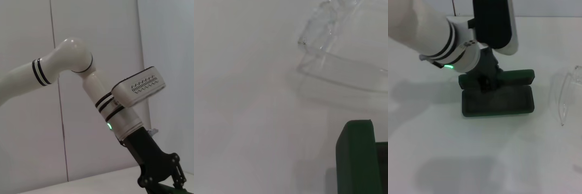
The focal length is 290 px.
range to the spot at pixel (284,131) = 33.5 centimetres
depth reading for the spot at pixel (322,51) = 36.4 centimetres
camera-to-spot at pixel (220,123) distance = 36.8 centimetres
